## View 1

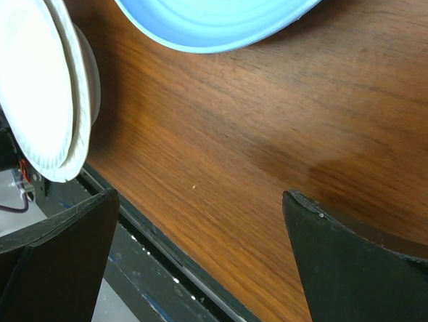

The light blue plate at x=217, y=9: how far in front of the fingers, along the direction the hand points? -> 9.1 cm.
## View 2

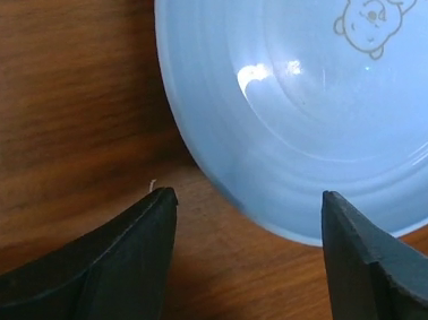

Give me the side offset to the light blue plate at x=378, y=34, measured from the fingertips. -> 5.4 cm right.
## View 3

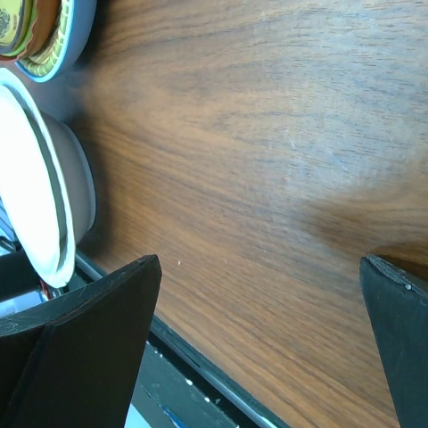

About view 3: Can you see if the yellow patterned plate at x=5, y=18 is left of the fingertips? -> Yes.
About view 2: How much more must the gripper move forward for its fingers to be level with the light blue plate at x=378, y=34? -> 7.4 cm.
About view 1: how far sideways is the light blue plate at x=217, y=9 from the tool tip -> 1.0 cm right.
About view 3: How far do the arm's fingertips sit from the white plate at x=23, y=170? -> 29.7 cm.
